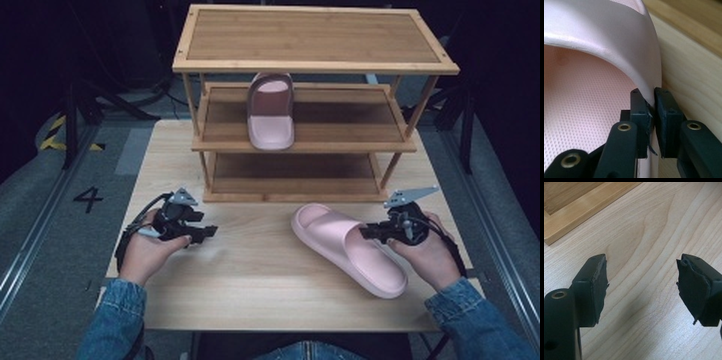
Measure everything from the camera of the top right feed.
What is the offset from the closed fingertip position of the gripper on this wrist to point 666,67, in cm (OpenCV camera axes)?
(3.3, -3.5, 9.4)

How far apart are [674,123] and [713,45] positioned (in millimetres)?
164

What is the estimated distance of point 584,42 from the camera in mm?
74

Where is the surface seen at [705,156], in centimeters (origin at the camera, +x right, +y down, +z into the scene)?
(2.4, 2.2, 5.2)

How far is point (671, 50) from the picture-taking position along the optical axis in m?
0.215

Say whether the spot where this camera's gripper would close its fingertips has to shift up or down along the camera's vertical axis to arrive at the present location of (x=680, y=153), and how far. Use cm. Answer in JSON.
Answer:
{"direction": "down", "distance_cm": 2.3}

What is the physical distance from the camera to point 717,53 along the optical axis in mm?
198

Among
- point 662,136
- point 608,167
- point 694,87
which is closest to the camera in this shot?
point 608,167

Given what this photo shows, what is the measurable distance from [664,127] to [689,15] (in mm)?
211

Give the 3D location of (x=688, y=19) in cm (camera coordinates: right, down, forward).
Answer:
(7.7, -9.6, 22.0)

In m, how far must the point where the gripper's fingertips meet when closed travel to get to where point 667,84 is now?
0.090

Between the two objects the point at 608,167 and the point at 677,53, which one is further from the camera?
the point at 677,53

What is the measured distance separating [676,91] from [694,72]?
3.4 centimetres

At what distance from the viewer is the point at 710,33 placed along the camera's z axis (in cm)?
20.6

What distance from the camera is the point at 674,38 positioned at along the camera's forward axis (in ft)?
0.730

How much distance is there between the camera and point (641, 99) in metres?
0.092

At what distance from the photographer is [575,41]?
0.075 metres

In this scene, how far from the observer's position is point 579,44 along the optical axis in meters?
0.075

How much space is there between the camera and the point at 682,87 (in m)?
0.192

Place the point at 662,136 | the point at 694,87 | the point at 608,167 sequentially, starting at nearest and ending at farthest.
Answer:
the point at 608,167
the point at 662,136
the point at 694,87

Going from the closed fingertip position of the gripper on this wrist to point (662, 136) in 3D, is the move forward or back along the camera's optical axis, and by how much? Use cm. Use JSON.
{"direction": "back", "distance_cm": 3.5}

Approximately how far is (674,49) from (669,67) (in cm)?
3.0

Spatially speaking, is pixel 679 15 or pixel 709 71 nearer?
pixel 709 71

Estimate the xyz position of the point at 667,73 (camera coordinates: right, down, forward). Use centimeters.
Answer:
(4.3, -1.9, 20.2)

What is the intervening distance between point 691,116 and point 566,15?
15.1 cm

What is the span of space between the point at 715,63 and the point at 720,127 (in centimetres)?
8.0

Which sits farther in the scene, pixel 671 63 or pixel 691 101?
pixel 671 63
